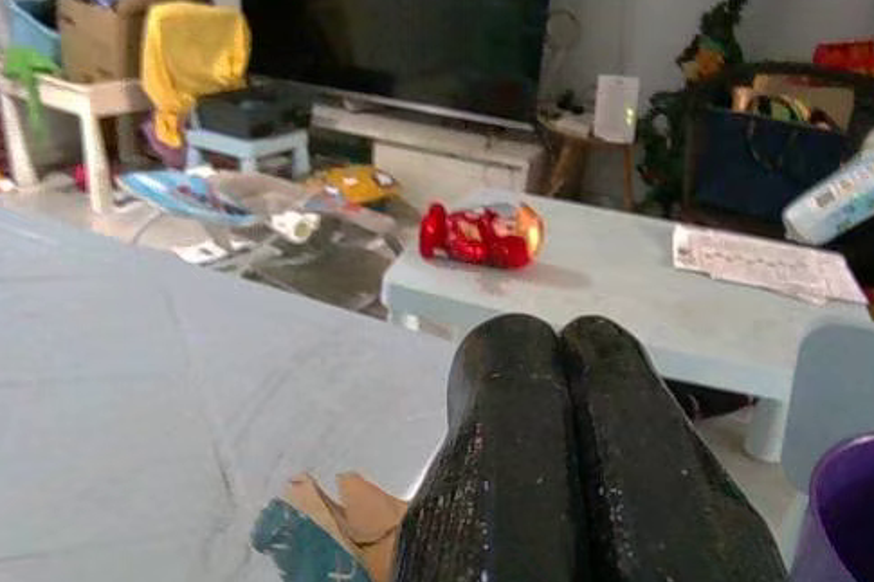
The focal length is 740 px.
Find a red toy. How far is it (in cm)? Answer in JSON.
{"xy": [487, 238], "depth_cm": 107.4}
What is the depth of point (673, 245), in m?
1.266
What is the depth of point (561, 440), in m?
0.069
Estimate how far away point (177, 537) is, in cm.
28.2
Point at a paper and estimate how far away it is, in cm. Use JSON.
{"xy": [795, 271], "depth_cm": 121.9}
